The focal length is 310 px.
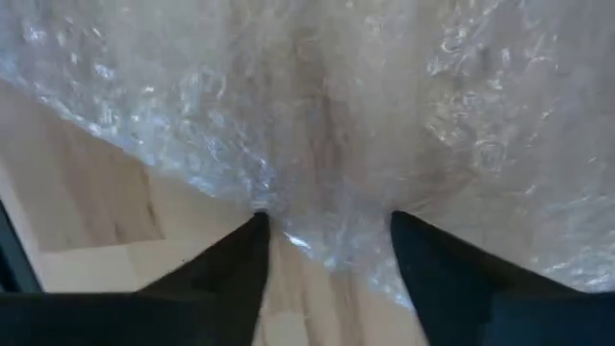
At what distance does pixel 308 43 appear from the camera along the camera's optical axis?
86 millimetres

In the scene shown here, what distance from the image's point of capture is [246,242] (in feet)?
0.255

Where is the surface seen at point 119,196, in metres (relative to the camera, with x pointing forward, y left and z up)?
(0.099, 0.060, -0.007)

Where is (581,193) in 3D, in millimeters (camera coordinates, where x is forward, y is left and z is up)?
(105, -94, -7)

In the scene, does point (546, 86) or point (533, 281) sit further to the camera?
point (546, 86)

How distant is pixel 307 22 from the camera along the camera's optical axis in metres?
0.085

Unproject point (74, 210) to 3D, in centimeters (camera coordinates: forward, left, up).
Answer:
(9.9, 7.5, -1.2)

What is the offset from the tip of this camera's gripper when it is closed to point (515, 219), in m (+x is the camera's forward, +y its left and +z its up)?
(0.001, -0.065, 0.002)

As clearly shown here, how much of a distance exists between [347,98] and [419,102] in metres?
0.021

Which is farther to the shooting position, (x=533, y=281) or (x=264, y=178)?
(x=264, y=178)

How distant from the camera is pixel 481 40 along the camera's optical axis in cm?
8.6

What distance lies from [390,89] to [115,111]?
0.265ft

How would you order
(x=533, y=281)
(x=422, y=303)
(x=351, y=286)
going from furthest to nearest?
(x=351, y=286) → (x=422, y=303) → (x=533, y=281)

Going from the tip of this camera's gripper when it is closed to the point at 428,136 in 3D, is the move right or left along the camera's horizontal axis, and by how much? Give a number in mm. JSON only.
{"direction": "right", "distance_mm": 27}

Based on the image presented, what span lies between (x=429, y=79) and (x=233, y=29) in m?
0.057

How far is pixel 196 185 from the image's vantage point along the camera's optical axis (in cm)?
10.0

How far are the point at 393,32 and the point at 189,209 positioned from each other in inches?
3.24

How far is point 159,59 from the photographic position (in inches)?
3.42

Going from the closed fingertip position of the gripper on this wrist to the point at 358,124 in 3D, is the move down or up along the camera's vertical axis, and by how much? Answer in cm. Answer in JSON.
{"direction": "up", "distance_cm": 3.4}

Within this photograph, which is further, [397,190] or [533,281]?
[397,190]

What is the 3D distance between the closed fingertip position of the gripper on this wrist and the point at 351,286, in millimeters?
25

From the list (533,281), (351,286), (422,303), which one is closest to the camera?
(533,281)

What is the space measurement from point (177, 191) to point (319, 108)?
0.053 meters

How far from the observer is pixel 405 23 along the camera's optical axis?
0.280 ft

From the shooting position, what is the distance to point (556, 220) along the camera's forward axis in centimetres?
10.9

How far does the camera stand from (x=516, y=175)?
0.322ft
